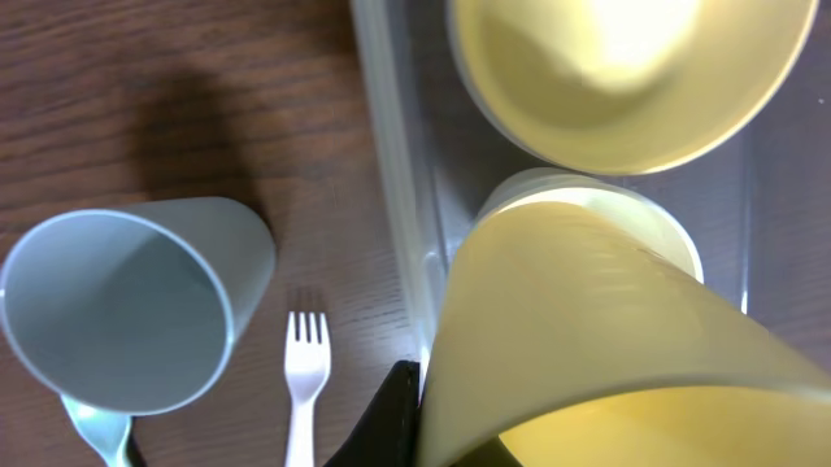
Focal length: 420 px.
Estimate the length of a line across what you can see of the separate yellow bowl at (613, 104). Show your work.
Actual size ≈ 10.6 cm
Opposite edges: (468, 87), (777, 87)
Size in the image = 777 − 468 = 309 px
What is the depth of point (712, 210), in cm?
21.9
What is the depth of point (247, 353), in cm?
23.9
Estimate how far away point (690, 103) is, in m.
0.164
